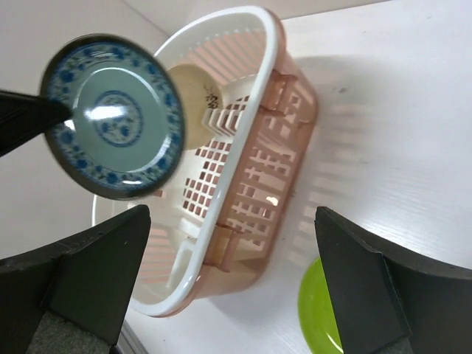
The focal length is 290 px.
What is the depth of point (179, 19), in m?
0.720
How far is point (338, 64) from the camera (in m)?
0.448
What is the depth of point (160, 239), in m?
0.523
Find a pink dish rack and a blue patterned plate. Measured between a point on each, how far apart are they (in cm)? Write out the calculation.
Pink dish rack: pixel (217, 215), depth ≈ 30.1 cm
Blue patterned plate: pixel (120, 145), depth ≈ 28.1 cm
Gap across the image ≈ 11.6 cm
Depth gap = 30.1 − 28.1 = 2.0 cm
Total distance = √(gap across the image² + depth gap²) = √(11.6² + 2.0²) = 11.8 cm
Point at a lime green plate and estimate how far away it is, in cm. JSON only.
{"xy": [315, 307], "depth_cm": 35.9}
